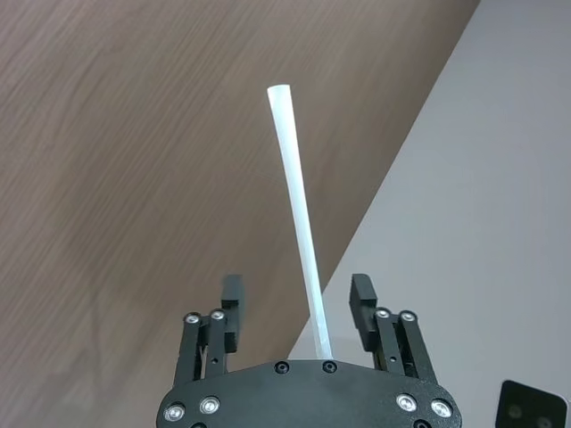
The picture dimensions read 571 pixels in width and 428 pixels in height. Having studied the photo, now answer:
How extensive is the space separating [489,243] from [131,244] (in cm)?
63.6

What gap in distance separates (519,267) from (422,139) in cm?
32.0

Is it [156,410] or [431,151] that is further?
[431,151]

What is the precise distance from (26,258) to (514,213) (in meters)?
0.74

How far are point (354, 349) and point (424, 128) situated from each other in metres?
0.50

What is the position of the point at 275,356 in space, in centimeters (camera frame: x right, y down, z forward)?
(-1.9, 29.2, 72.6)

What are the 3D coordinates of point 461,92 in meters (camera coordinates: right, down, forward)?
(0.384, -0.268, 0.755)

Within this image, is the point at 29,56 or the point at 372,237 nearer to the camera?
the point at 29,56

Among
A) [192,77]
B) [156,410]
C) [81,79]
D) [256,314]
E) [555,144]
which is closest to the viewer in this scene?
[81,79]

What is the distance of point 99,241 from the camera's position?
1.009 ft

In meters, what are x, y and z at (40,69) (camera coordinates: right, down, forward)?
(-0.158, -0.094, 0.225)

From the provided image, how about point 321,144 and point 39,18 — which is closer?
point 39,18

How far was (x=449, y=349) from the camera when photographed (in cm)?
65.1

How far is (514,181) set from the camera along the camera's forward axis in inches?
26.30

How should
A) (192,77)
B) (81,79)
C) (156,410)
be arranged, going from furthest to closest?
(156,410), (192,77), (81,79)

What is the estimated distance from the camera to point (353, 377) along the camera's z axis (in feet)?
0.39

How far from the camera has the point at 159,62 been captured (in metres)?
0.29

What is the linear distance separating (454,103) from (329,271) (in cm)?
45.3

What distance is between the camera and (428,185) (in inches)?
29.06

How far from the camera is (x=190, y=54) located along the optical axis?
0.31 metres

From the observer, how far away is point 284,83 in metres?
0.41

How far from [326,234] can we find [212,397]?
566mm

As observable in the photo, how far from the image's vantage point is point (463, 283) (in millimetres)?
671
